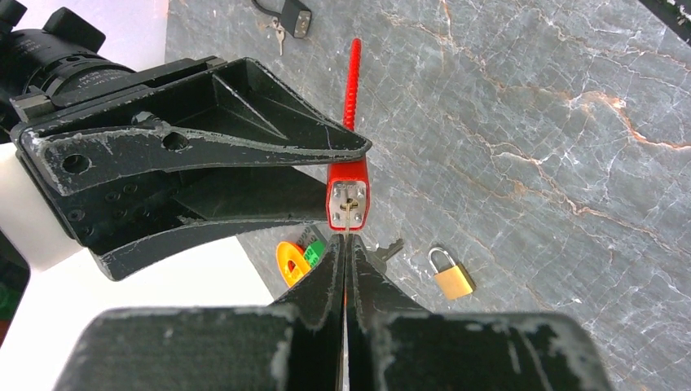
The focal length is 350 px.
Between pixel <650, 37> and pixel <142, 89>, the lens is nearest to pixel <142, 89>.
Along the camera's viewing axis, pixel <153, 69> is 16.3 cm out.
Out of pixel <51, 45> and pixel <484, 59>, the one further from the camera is pixel <484, 59>.
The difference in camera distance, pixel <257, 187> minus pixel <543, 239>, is -11.1 cm.
